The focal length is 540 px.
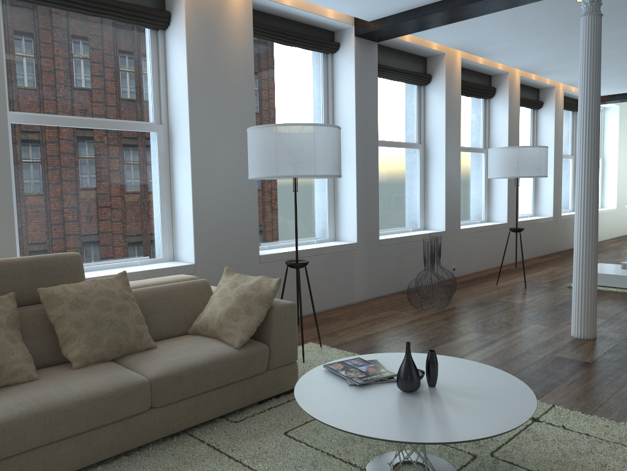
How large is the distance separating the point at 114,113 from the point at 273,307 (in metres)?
2.25

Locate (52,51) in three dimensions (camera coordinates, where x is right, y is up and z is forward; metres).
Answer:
(-1.92, 1.35, 4.01)

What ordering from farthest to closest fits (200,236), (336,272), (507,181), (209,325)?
(507,181) > (336,272) > (200,236) > (209,325)

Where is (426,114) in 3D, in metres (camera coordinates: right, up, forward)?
(1.53, 1.64, 7.37)

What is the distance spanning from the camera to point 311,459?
8.36 ft

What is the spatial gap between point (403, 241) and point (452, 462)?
14.0 ft

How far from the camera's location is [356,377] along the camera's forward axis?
8.07 ft

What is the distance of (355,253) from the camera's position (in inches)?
236

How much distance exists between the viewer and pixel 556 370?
3.75 metres

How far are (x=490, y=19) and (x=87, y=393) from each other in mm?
5217

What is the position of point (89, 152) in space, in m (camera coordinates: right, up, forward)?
(-1.73, 0.64, 4.20)

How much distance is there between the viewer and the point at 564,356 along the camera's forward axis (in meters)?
4.04

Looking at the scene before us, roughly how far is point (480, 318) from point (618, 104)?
377 inches

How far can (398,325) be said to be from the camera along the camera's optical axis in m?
5.05

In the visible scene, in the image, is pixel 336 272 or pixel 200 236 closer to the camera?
pixel 200 236

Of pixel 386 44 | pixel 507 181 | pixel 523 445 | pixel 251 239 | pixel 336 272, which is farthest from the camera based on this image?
pixel 507 181

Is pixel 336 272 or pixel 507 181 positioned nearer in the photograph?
pixel 336 272

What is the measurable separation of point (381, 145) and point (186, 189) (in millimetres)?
3012

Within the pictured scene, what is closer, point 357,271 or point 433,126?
point 357,271

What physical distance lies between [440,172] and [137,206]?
426 cm

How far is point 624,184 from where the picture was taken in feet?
42.2

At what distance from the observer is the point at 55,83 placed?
13.2ft

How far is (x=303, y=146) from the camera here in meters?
3.72
